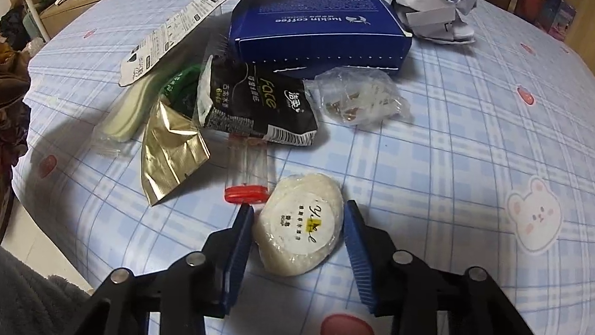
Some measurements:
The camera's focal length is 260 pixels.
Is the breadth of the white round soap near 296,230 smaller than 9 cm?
yes
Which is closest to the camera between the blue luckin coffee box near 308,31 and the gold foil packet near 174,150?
the gold foil packet
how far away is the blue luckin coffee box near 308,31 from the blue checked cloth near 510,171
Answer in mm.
about 171 mm
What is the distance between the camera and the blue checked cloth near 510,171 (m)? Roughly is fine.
about 0.14 m
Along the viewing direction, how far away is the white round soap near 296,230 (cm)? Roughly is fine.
about 11 cm
